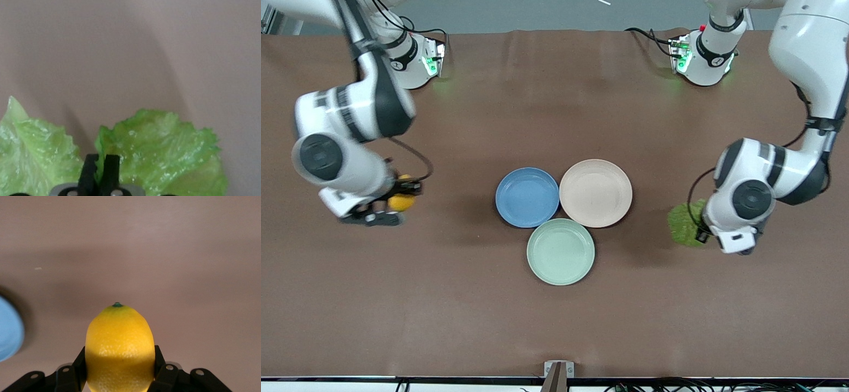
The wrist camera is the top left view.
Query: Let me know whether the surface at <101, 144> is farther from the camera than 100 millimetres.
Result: yes
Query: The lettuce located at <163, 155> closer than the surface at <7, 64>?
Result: yes
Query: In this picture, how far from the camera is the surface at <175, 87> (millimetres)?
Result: 249 millimetres
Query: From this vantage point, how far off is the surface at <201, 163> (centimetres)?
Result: 16.7 centimetres
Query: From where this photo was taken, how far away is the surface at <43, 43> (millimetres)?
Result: 265 millimetres
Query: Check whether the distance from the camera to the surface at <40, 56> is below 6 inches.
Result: no
